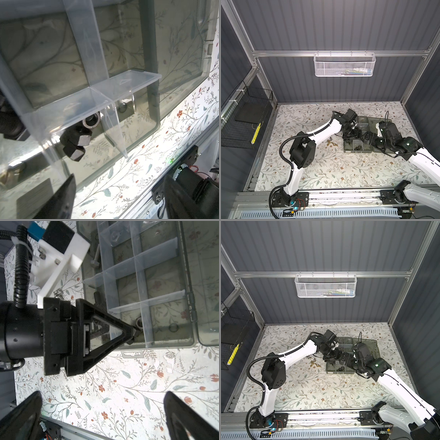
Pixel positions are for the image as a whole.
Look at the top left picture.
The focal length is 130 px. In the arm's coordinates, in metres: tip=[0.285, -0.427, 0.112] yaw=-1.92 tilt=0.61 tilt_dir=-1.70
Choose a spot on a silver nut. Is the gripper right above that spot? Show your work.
Silver nut: at (92, 120)
Where the gripper would land: (83, 139)
Error right in the image ≈ 0.018 m
Error up in the image ≈ 0.011 m
Image right, in the arm's axes = (cos(yaw), sin(yaw)) = (cos(-1.92), sin(-1.92)) = (-0.342, -0.940)
Image up, in the arm's axes = (-sin(yaw), cos(yaw)) = (0.940, -0.342)
Move = error right × image right + error up × image up = 0.018 × (-0.342, -0.940) + 0.011 × (0.940, -0.342) = (0.004, -0.021) m
Target = tip + move = (0.285, -0.427) + (0.004, -0.021) = (0.289, -0.448) m
Distance to move = √(0.004² + (-0.021)²) = 0.021 m
Lined up (within 0.02 m)? 0.021 ≥ 0.02, so no
